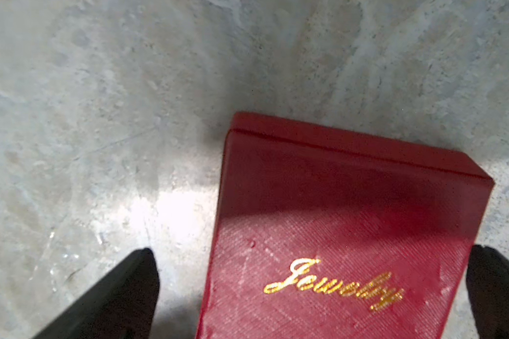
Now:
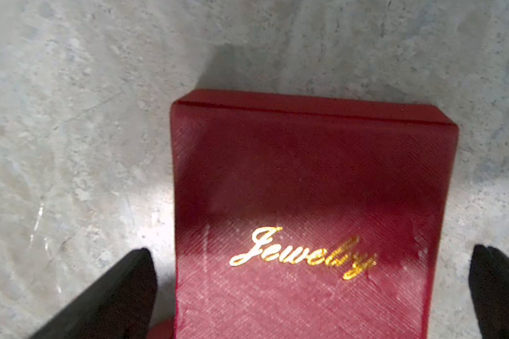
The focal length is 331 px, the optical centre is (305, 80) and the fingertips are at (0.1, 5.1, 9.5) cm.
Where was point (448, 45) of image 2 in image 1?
[476, 109]
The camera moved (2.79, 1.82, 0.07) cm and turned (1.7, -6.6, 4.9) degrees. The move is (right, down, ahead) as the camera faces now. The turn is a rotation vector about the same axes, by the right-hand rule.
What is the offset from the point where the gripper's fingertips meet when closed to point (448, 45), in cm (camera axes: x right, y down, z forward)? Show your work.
Same point in image 1: (476, 109)
Lens distortion: small
Corrected for the turn = (476, 109) rotated by (-1.7, 6.6, -4.9) degrees = (531, 104)
Shift in x = 531 − 448 = 83 px
Pixels from centre = 531 − 305 = 226 px
Depth = (focal length × move right − pixels from centre × move ahead) / shift = (331 × 2.79 − 226 × 0.07) / 83 = (923.49 − 15.82) / 83 = 907.67 / 83 = 10.9 cm
Right of the camera = (x − centre x) × depth / focal length = (448 − 305) × 10.9 / 331 = 4.7 cm
Down from the camera = (y − centre y) × depth / focal length = (45 − 80) × 10.9 / 331 = -1.2 cm
From the fingertips = (right, down, depth) − fingertips = (4.7, -1.2, 10.9) − (0.1, 5.1, 9.5) = (4.6, -6.3, 1.4) cm
Would closing now pinch that exact spot? no
